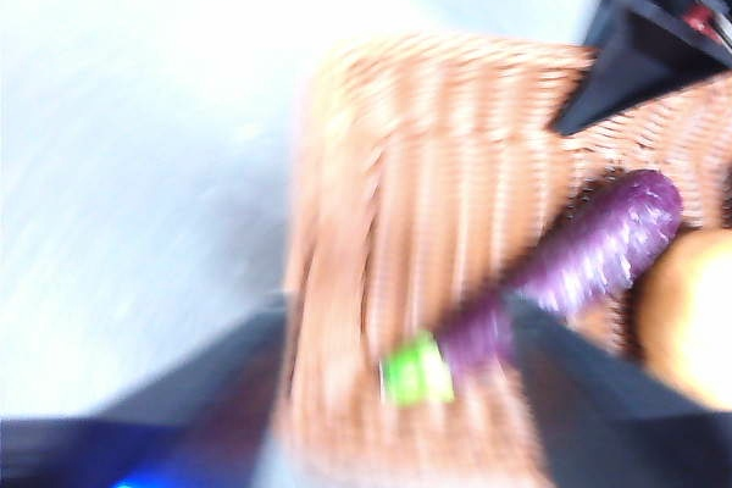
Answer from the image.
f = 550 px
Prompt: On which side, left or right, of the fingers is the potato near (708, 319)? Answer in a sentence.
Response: In the photo, the potato near (708, 319) is found to the right of the gripper.

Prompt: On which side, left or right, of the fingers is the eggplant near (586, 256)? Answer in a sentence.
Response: In the photo, the eggplant near (586, 256) is found to the right of the gripper.

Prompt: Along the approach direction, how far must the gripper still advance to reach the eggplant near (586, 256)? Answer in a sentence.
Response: For the fingertips to be even with the eggplant near (586, 256), the arm must advance 12.5 centimetres.

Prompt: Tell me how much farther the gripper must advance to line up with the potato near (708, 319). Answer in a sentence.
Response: Along the tool axis, the potato near (708, 319) sits beyond the tool tip by 11.7 centimetres.

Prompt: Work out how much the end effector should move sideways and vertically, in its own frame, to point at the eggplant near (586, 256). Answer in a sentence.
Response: To center the eggplant near (586, 256) on the tool axis, the gripper moves 9.0 centimetres to the right and 4.9 centimetres down.

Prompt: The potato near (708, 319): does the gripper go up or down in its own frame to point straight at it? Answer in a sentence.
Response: In the end effector's frame, the vertical direction toward the potato near (708, 319) is down.

